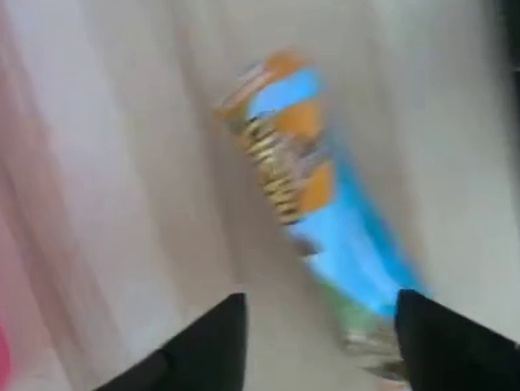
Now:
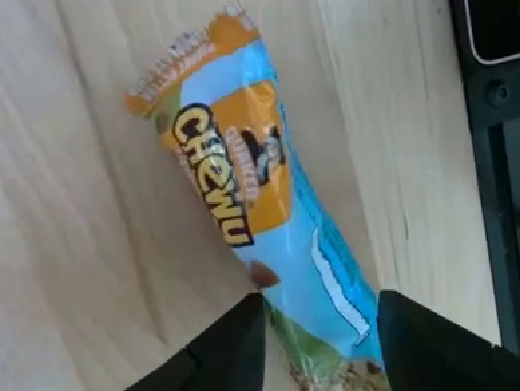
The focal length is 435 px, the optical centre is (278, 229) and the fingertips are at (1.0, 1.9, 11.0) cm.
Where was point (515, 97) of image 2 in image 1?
out of view
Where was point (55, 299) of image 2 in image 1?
[170, 255]
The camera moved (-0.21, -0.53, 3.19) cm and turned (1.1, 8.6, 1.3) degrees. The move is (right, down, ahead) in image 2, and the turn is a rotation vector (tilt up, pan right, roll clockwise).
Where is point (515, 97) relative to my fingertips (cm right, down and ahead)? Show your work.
Match in image 1: out of view, so can't triangulate
Depth by eye ≈ 13.8 cm
Right of the camera = (x - centre x) * depth / focal length = (515 - 278) * 13.8 / 435 = 7.5 cm
Down from the camera = (y - centre y) * depth / focal length = (97 - 229) * 13.8 / 435 = -4.2 cm
From the fingertips = (right, down, depth) - fingertips = (7.5, -4.2, 13.8) - (1.0, 1.9, 11.0) = (6.5, -6.1, 2.8) cm
Is that point where the fingertips would close? no
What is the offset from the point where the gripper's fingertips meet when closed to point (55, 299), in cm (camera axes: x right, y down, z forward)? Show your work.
Match in image 1: (170, 255)
Lens distortion: small
Corrected for the turn = (170, 255) rotated by (-1.1, -8.6, -1.3) degrees = (98, 268)
Disparity in x = 98 - 55 = 43 px
Pixels from centre = 98 - 278 = -180 px
Depth = (focal length * move right - pixels from centre * move ahead) / disparity = (435 * (-0.21) - (-180) * 3.19) / 43 = (-91.35 - (-574.2)) / 43 = 482.85 / 43 = 11.2 cm
Right of the camera = (x - centre x) * depth / focal length = (55 - 278) * 11.2 / 435 = -5.7 cm
Down from the camera = (y - centre y) * depth / focal length = (299 - 229) * 11.2 / 435 = 1.8 cm
From the fingertips = (right, down, depth) - fingertips = (-5.7, 1.8, 11.2) - (1.0, 1.9, 11.0) = (-6.7, -0.1, 0.2) cm
Is that point where the fingertips would close? no
